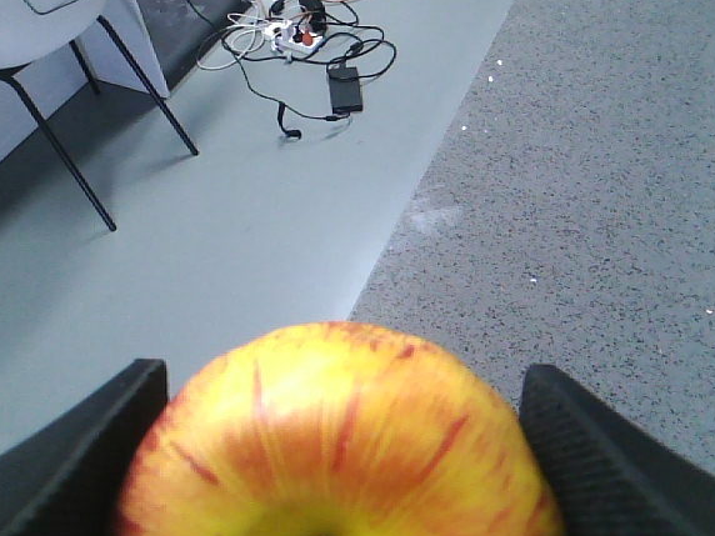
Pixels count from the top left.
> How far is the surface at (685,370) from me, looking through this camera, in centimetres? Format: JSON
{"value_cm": 47.1}
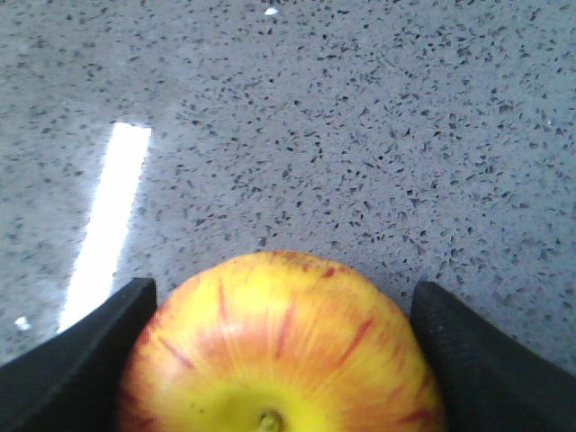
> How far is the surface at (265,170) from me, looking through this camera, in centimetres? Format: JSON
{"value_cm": 15.8}
